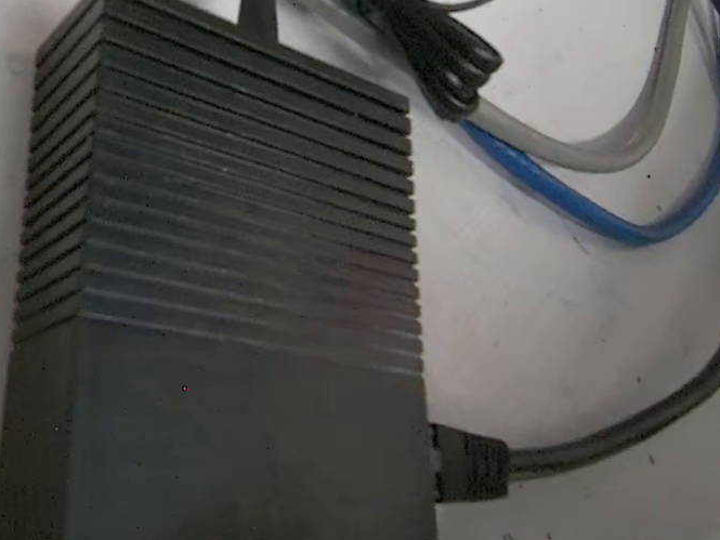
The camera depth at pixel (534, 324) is 21 centimetres.
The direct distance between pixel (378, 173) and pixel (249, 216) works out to 3 centimetres.
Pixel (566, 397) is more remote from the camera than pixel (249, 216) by 10 centimetres.
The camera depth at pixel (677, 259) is 28 centimetres.
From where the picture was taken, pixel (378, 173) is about 13 centimetres away.
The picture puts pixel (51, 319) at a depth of 9 centimetres.
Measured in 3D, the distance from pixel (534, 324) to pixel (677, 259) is 9 centimetres.
